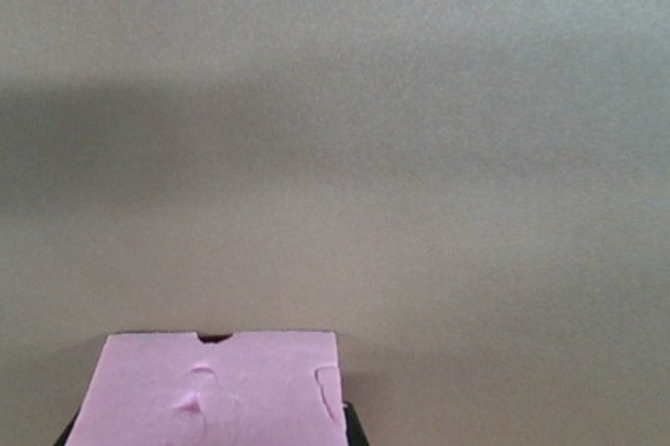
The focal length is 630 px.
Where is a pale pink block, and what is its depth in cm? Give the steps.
Location: (192, 427)
Edge pixels: (75, 426), (344, 422)
Apparent size = sqrt((344 - 75)**2 + (426 - 422)**2) = 269 px
Actual size ~ 5.6 cm
Distance from the camera = focal length * actual size / apparent size = 630 * 5.6 / 269 = 13.1 cm
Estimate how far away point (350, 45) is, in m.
0.145
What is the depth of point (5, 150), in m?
0.155
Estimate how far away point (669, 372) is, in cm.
16.8
